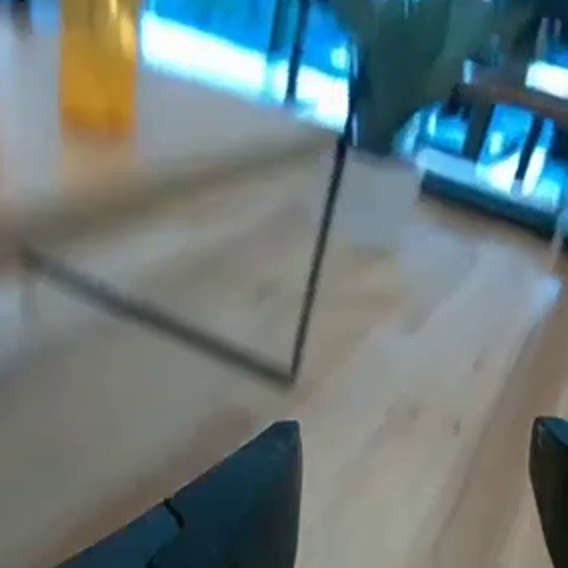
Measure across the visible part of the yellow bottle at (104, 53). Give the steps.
Physical size ≈ 2.2 cm
Edges: (63, 53), (137, 53)
Size in pixels = 137 − 63 = 74 px
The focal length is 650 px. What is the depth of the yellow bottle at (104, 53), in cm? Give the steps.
Distance from the camera = focal length × physical size ÷ size in pixels = 650 × 2.2 ÷ 74 = 19.3 cm
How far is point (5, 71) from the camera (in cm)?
25.7
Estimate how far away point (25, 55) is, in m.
0.28
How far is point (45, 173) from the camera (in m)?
0.18
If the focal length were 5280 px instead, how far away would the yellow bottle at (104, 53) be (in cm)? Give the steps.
Distance from the camera = focal length × physical size ÷ size in pixels = 5280 × 2.2 ÷ 74 = 157.0 cm
